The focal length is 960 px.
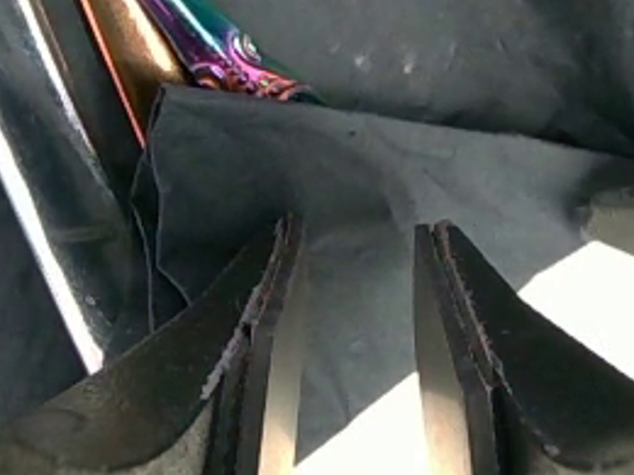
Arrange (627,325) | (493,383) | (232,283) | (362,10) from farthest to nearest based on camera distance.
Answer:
(627,325) → (362,10) → (232,283) → (493,383)

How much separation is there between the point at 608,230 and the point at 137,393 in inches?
3.77

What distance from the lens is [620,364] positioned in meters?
0.200

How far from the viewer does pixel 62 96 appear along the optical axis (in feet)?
0.408

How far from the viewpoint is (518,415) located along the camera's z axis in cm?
7.9

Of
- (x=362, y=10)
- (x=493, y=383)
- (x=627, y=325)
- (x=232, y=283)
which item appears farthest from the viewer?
(x=627, y=325)

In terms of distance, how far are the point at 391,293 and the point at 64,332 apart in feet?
0.178

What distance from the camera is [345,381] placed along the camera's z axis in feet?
0.553

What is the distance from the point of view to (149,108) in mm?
134

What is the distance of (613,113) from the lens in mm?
160

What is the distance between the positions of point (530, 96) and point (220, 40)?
2.21 inches

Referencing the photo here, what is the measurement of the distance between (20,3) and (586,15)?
87mm

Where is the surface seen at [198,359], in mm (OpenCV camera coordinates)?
(-11, 12, 96)

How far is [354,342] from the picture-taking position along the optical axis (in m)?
0.166

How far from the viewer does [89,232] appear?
0.133 meters

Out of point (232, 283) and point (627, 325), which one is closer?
point (232, 283)

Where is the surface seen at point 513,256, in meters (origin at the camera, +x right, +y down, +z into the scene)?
(0.035, 0.003, 0.169)

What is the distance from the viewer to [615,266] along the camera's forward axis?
0.189 m

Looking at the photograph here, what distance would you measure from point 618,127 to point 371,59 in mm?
47

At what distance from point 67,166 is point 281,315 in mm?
36

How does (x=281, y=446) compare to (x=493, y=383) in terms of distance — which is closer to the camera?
(x=493, y=383)

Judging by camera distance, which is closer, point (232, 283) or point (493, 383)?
point (493, 383)

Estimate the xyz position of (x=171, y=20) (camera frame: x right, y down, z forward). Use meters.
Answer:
(-0.020, -0.029, 0.128)
